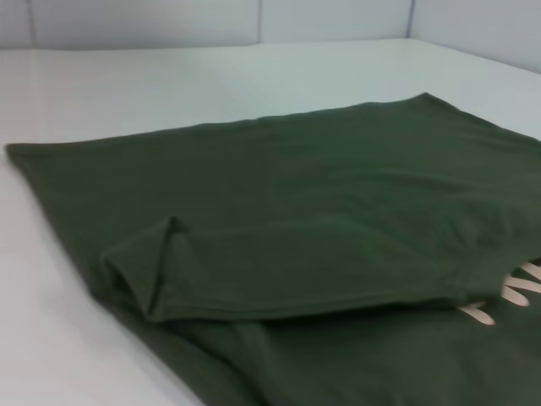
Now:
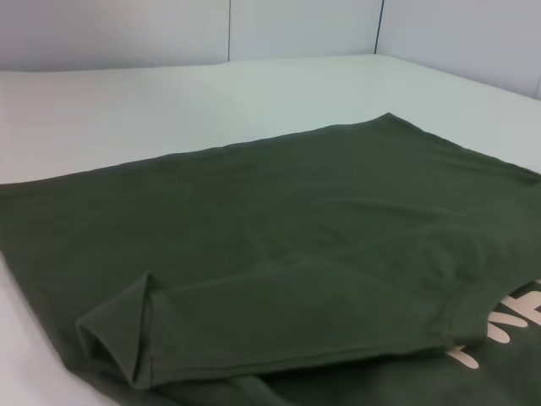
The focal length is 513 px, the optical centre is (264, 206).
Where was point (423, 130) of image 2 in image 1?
[460, 110]
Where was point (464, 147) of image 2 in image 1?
[501, 127]
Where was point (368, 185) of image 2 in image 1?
[397, 158]
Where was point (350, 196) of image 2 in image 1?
[377, 167]
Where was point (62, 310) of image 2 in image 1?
[91, 251]
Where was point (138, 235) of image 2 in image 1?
[166, 192]
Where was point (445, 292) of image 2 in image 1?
[465, 255]
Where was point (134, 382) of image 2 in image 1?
[150, 314]
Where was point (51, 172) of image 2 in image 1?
[89, 136]
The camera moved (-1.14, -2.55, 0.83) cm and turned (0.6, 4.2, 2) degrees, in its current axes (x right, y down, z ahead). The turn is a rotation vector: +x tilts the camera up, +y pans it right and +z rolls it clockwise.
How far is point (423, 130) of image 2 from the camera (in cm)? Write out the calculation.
In image 1: (460, 110)
Lens distortion: small
Without the rotation = (460, 110) rotated by (-0.6, -4.2, -2) degrees = (414, 112)
Parallax in y = 112 − 130 = -18 px
Pixels from centre = 112 − 206 = -94 px
Depth = (focal length × move down − pixels from centre × move ahead) / parallax = (513 × (-2.55) − (-94) × 0.83) / (-18) = (-1308.15 − (-78.02)) / (-18) = -1230.13 / (-18) = 68.3 cm
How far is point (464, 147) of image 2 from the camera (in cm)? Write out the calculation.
In image 1: (501, 127)
Lens distortion: small
Without the rotation = (501, 127) rotated by (-0.6, -4.2, -2) degrees = (454, 127)
Parallax in y = 127 − 147 = -20 px
Pixels from centre = 127 − 206 = -79 px
Depth = (focal length × move down − pixels from centre × move ahead) / parallax = (513 × (-2.55) − (-79) × 0.83) / (-20) = (-1308.15 − (-65.57)) / (-20) = -1242.58 / (-20) = 62.1 cm
